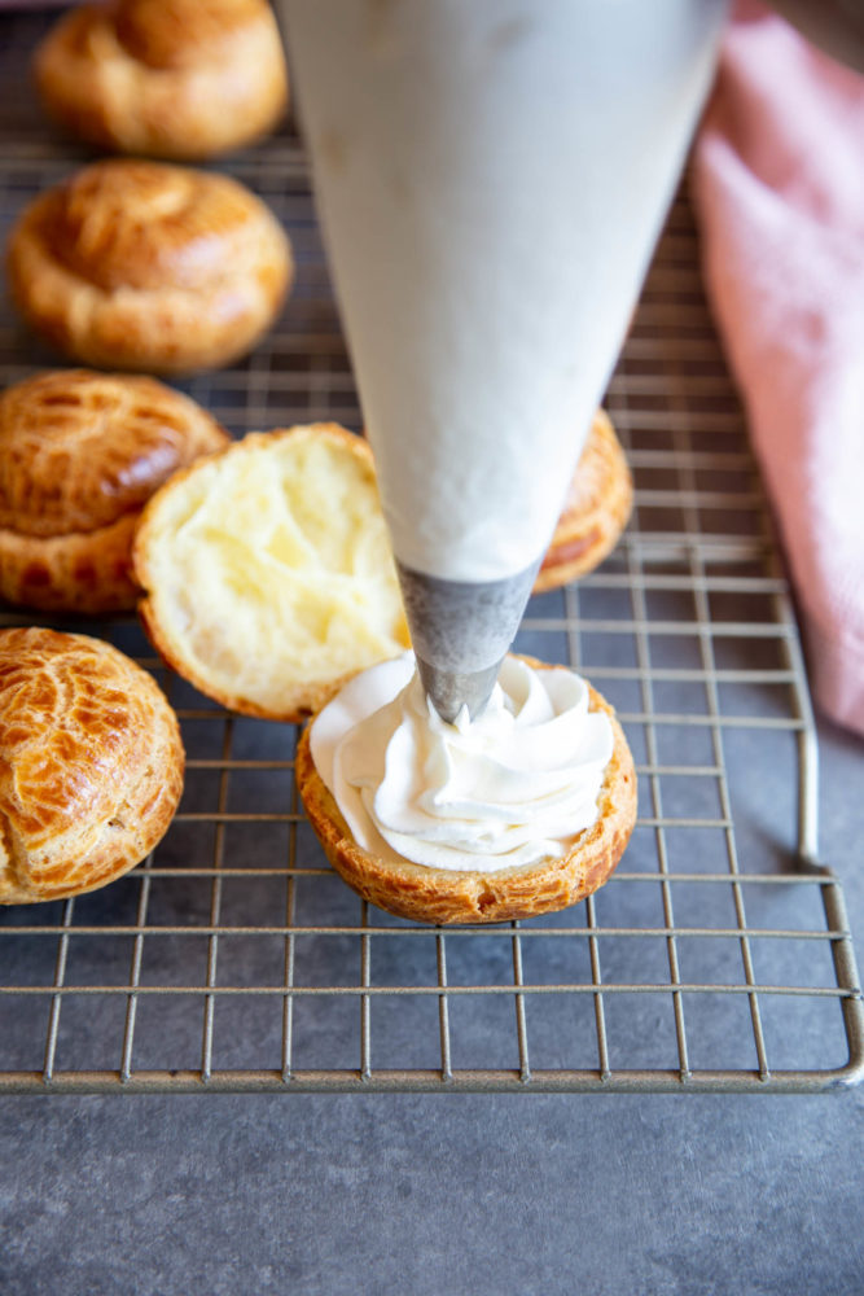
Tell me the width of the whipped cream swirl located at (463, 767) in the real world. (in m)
Around 0.067 m
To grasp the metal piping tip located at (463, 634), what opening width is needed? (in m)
Around 0.028 m
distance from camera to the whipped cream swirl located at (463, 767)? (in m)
Around 0.401 m
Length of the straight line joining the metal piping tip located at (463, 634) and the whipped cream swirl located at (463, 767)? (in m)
Around 0.060 m
